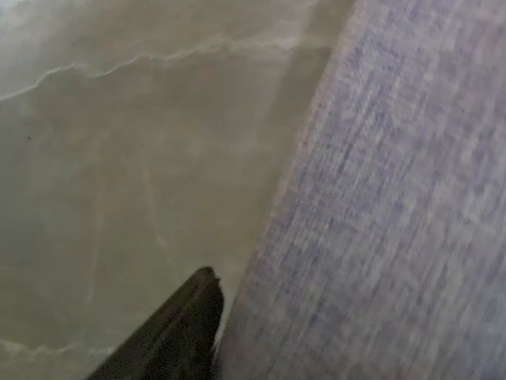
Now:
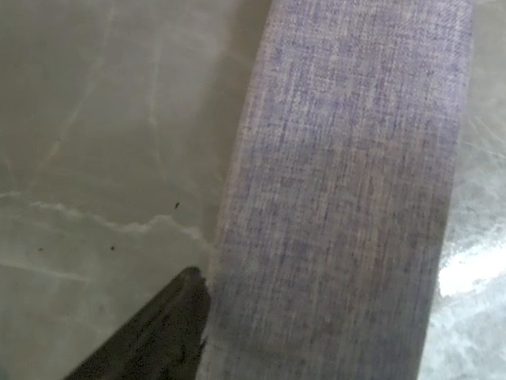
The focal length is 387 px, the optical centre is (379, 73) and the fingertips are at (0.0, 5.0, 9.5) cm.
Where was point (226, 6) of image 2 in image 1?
[191, 93]
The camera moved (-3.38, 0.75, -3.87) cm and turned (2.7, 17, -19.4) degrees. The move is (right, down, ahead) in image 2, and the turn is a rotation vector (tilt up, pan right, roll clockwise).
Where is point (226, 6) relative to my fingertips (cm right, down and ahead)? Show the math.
Match in image 1: (191, 93)
Lens distortion: small
With the camera's turn undone = (191, 93) rotated by (-2.7, -17, 19.4) degrees = (24, 17)
Shift in x = 24 - 226 = -202 px
Pixels from centre = 24 - 379 = -355 px
Depth = (focal length * move right - pixels from centre * move ahead) / shift = (387 * (-3.38) - (-355) * (-3.87)) / (-202) = (-1308.06 - 1373.85) / (-202) = -2681.91 / (-202) = 13.3 cm
Right of the camera ≈ -5.3 cm
Down from the camera ≈ -2.1 cm
From the fingertips = (right, down, depth) - fingertips = (-5.3, -2.1, 13.3) - (0.0, 5.0, 9.5) = (-5.3, -7.1, 3.8) cm
Between the fingers? no
